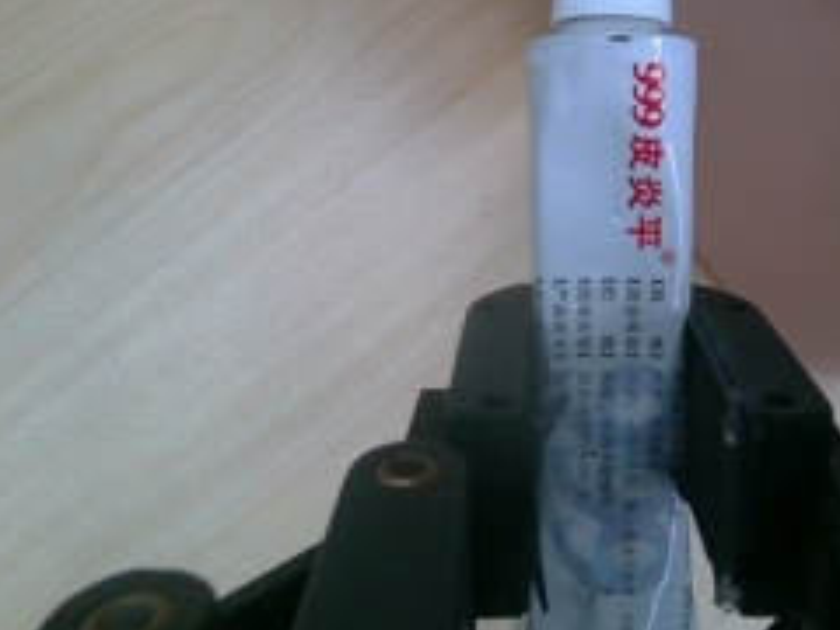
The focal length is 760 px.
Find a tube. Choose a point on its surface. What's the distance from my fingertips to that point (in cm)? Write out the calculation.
Where the fingertips would meet: pixel (600, 351), depth: about 11.4 cm
Tube: pixel (614, 316), depth: about 9.7 cm
Ahead = object depth - fingertip depth = 9.7 - 11.4 = -1.7 cm
Right of the fingertips: about 0.0 cm
Down from the fingertips: about -0.6 cm
Distance = sqrt(ahead^2 + right^2 + down^2) = sqrt((-1.7)^2 + 0.0^2 + (-0.6)^2) = 1.8 cm
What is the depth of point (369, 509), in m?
0.065
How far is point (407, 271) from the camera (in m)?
0.231
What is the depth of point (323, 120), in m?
0.231
